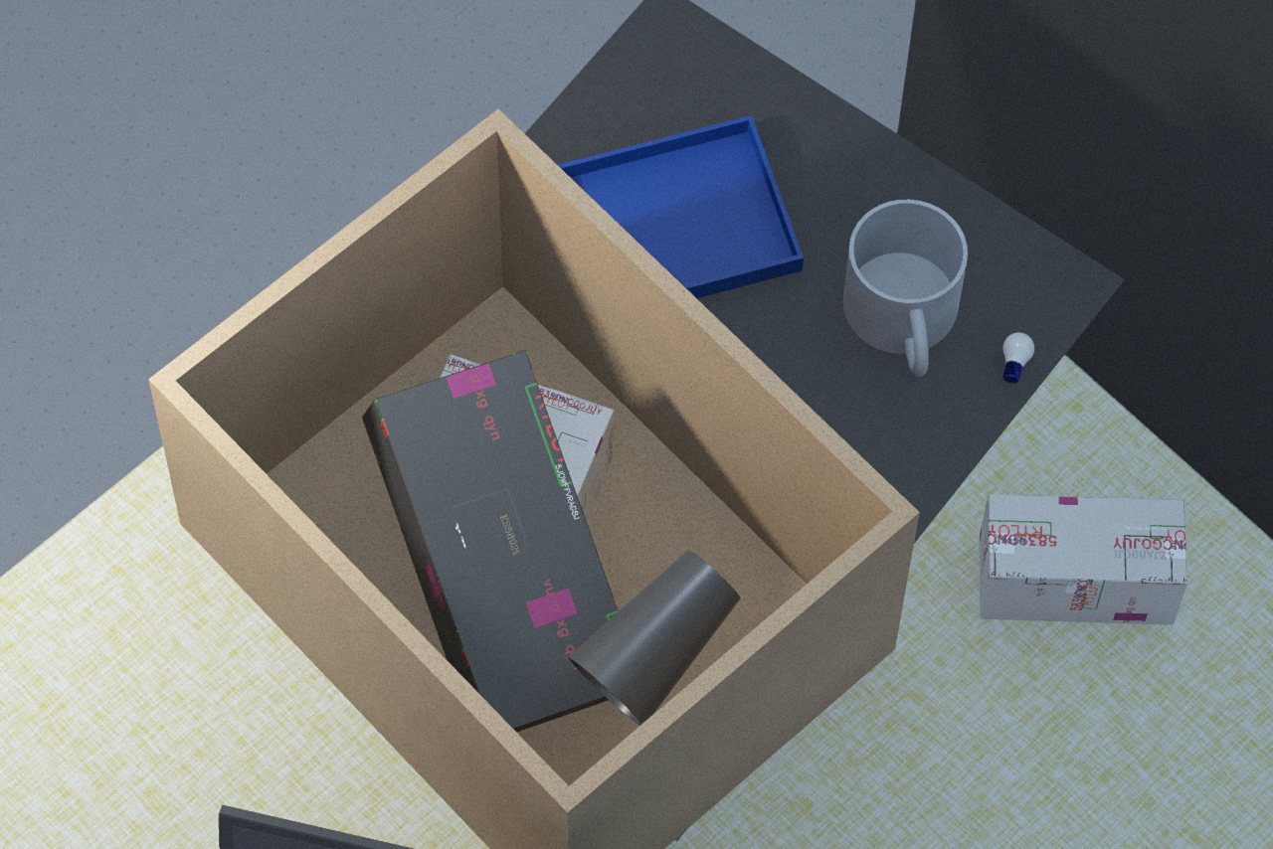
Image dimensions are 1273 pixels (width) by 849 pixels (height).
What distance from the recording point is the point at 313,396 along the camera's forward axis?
8.916 feet

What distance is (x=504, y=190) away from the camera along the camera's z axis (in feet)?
8.821

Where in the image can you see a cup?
[656, 636]

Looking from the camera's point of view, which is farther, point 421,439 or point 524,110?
point 524,110

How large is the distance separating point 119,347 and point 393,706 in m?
1.009

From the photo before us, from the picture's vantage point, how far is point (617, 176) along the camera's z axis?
2.862 meters

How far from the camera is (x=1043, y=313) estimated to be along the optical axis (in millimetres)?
2820

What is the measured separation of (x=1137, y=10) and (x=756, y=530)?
0.557m

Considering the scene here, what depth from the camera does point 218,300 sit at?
3543mm

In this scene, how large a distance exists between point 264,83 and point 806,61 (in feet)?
1.639

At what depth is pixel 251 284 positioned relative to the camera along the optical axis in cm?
355.1

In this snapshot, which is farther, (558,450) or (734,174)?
(734,174)

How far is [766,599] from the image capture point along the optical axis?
2715 mm

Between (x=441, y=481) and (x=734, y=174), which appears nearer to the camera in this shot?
(x=441, y=481)

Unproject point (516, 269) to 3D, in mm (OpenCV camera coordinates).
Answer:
(-84, -108, 2775)

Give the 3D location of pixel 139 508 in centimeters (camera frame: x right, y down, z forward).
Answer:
(-34.4, 5.8, 274.4)

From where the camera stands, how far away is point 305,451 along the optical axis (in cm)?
276.1

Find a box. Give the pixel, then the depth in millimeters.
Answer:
[1082,559], 2657 millimeters

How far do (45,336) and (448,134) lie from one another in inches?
16.19
